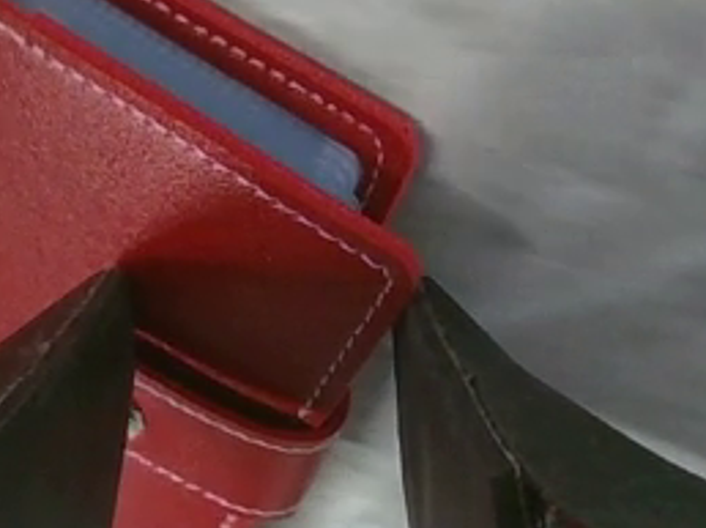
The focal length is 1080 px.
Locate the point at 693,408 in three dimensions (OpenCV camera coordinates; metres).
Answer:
(0.044, 0.018, 0.142)

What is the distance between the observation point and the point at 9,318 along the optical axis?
0.163 m

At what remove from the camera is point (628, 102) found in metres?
0.122

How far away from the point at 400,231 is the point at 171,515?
61 millimetres

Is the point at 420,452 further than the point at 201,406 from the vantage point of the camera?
No

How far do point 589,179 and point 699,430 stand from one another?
3.8 centimetres

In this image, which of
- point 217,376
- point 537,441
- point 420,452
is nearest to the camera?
point 537,441

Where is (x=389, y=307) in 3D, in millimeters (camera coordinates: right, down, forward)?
(4, 5, 131)

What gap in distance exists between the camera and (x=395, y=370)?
0.160 m

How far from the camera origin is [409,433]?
0.138 m

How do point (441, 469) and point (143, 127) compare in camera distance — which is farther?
point (143, 127)

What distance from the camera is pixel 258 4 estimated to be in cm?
13.5

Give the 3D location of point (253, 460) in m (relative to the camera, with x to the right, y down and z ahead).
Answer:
(-0.014, 0.027, 0.154)

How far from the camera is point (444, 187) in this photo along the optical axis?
0.139 meters

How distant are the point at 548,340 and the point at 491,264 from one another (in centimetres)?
1.3

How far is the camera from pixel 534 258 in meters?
0.139

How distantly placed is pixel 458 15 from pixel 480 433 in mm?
55

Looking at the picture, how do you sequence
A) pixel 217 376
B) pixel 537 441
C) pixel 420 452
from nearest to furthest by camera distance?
pixel 537 441 → pixel 420 452 → pixel 217 376

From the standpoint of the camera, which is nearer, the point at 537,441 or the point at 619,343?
the point at 537,441

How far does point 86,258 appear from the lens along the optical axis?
0.482 feet

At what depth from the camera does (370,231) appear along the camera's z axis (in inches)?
5.01

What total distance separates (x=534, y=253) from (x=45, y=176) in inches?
2.57

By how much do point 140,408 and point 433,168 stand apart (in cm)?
5.5
